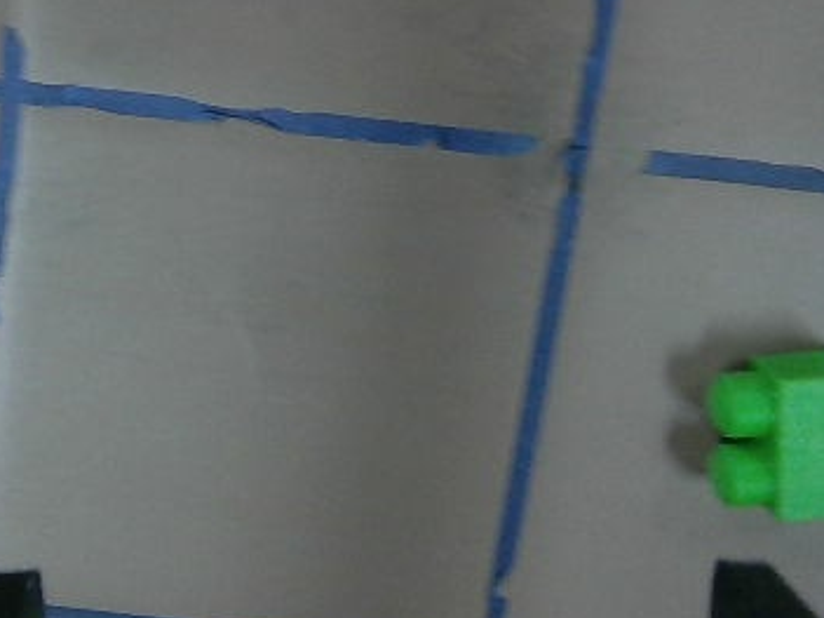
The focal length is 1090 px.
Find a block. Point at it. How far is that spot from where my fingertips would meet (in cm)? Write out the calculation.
Where the fingertips would meet: at (371, 590), depth ≈ 16.0 cm
Block: at (794, 419), depth ≈ 44.1 cm
Forward = object depth − fingertip depth = 44.1 − 16.0 = 28.1 cm
Right of the fingertips ≈ 19.1 cm
Down from the fingertips ≈ 3.2 cm
Distance = √(forward² + right² + down²) = √(28.1² + 19.1² + 3.2²) = 34.1 cm
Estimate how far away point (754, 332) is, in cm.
46.8
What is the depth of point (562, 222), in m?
0.46
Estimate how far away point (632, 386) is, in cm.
47.4
